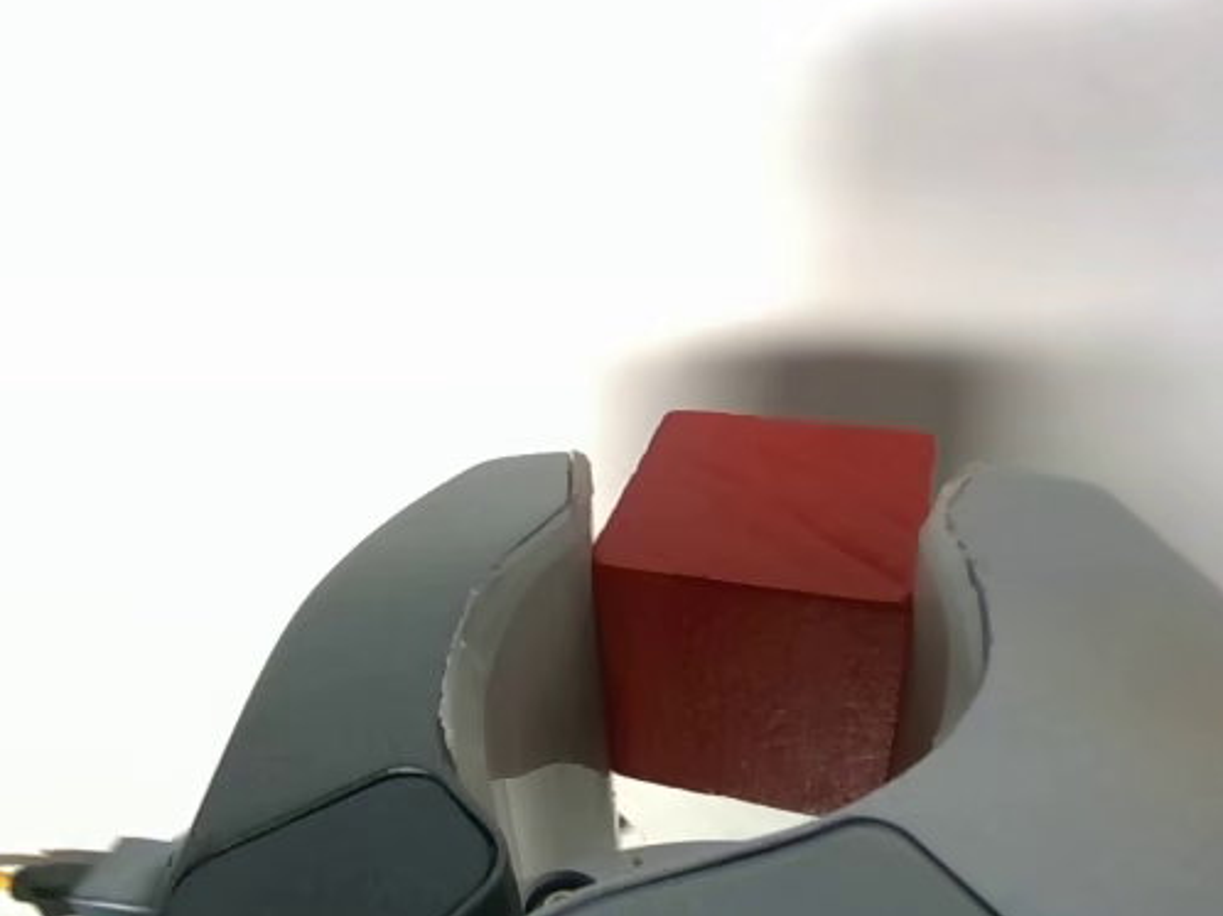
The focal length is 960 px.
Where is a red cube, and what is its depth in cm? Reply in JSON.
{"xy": [755, 553], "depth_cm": 11.2}
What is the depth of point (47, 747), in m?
0.34
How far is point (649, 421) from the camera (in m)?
0.22
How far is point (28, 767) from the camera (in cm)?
34.8
